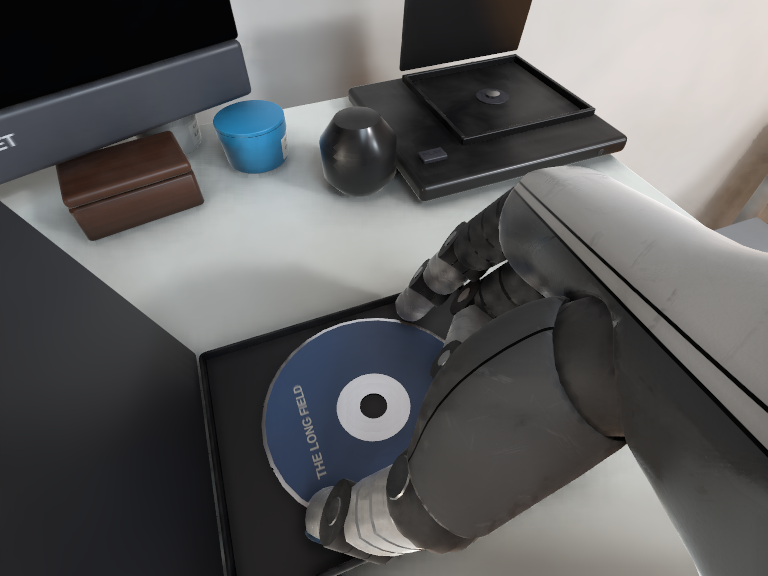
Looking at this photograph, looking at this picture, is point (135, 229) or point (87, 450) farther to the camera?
point (135, 229)

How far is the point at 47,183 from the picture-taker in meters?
0.398

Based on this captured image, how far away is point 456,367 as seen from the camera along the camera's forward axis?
114 mm

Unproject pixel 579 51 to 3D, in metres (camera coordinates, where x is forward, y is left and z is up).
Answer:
(0.722, -0.312, 0.377)

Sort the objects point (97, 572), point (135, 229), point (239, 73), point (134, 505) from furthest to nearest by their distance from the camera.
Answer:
1. point (239, 73)
2. point (135, 229)
3. point (134, 505)
4. point (97, 572)

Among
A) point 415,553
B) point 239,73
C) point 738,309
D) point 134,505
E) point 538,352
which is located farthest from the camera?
point 239,73

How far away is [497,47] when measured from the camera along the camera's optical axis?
0.484m

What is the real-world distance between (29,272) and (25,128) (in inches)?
8.41

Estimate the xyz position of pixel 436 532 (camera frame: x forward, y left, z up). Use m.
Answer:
(0.124, -0.014, -0.067)

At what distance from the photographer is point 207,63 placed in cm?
36.6

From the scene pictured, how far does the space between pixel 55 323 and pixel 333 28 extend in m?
0.527

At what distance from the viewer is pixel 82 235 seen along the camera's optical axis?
0.351 metres

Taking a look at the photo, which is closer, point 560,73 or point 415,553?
point 415,553

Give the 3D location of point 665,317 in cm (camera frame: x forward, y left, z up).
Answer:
(8.3, -5.2, -0.5)

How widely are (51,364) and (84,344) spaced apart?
0.021m

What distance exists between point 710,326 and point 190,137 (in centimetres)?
43.8

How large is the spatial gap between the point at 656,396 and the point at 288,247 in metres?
0.290

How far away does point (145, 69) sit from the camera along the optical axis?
340 mm

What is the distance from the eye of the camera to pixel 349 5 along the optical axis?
1.819 feet

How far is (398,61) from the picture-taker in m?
0.626

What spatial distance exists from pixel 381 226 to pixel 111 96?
0.220 metres

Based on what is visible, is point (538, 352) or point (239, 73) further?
point (239, 73)

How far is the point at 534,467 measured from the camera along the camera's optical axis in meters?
0.102
